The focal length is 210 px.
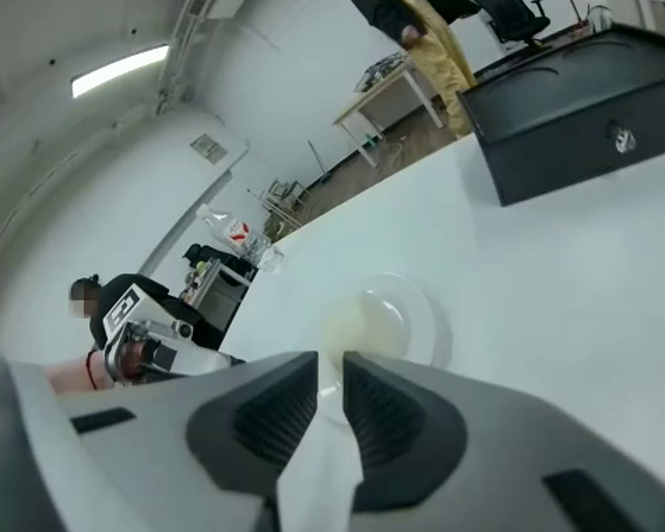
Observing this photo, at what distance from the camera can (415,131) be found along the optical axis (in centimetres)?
195.7

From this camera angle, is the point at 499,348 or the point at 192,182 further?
the point at 192,182

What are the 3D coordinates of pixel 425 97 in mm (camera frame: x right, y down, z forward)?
(849, -1499, 1473)

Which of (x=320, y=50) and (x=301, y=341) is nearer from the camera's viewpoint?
(x=301, y=341)

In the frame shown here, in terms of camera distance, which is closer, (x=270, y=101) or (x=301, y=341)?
(x=301, y=341)

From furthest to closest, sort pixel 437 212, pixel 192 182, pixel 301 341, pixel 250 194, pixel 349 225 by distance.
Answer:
pixel 250 194
pixel 192 182
pixel 349 225
pixel 301 341
pixel 437 212

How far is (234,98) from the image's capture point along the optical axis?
2397mm

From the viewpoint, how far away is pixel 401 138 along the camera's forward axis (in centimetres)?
209.0

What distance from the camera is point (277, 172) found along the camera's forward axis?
133.99 inches

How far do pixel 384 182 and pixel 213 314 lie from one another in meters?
2.45

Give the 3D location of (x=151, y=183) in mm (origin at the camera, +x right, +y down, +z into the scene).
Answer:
(-2262, -988, 2024)

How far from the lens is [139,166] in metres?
1.90

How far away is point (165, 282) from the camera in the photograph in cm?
213.6

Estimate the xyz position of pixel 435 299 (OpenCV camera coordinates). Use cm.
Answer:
(9.0, 3.0, 17.7)

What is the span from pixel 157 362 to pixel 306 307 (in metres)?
0.20

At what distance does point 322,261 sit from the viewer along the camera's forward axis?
363mm

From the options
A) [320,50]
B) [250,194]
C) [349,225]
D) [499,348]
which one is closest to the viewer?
[499,348]

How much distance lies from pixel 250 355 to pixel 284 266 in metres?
0.20

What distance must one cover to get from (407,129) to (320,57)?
138.1 centimetres

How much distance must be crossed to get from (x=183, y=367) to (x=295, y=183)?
342.9cm

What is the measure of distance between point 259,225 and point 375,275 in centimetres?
312.9

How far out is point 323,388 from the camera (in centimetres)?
20.4

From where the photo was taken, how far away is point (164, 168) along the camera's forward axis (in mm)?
2128
